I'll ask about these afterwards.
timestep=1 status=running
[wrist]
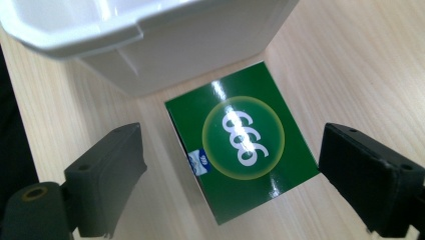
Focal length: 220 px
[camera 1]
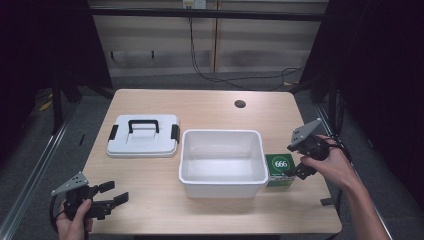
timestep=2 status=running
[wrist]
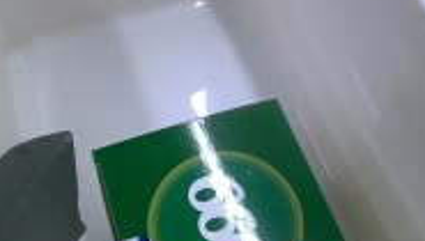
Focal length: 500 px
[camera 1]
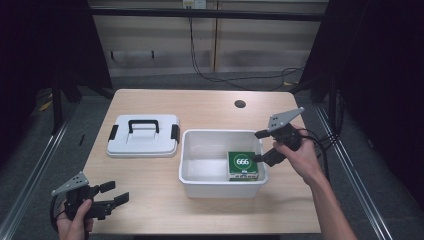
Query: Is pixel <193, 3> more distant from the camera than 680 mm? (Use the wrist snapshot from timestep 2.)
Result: No.
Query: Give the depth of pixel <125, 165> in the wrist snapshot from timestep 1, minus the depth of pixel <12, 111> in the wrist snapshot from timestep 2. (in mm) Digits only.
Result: -192
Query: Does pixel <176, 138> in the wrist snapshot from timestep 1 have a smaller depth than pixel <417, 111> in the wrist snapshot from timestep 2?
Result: No.
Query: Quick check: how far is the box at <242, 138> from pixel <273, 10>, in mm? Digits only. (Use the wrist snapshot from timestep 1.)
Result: 88
